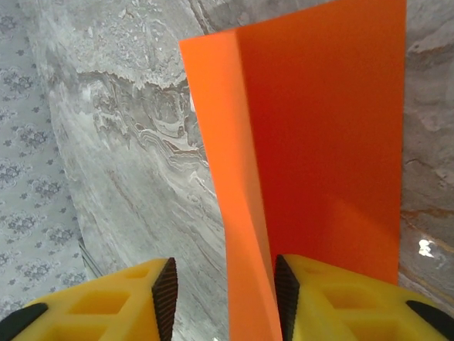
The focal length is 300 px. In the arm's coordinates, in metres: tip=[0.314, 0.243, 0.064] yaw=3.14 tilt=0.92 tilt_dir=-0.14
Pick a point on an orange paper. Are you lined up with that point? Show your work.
Orange paper: pixel (297, 91)
Going straight down, the gripper lands at: (287, 236)
Offset right in the image: about 0.000 m
Offset up in the image: about 0.051 m
Image right, in the arm's axes = (cos(yaw), sin(yaw)) = (cos(3.14), sin(3.14)) = (-1.000, 0.002)
Image up, in the arm's axes = (-sin(yaw), cos(yaw)) = (-0.002, -1.000)
Move = offset right * image right + offset up * image up = 0.000 * (-1.000, 0.002) + 0.051 * (-0.002, -1.000) = (0.000, -0.051) m
Goal = tip + move = (0.314, 0.243) + (0.000, -0.051) = (0.314, 0.192) m
Length of the move = sqrt(0.000^2 + (-0.051)^2) = 0.051 m
Lined up (within 0.02 m)? 0.051 >= 0.02, so no
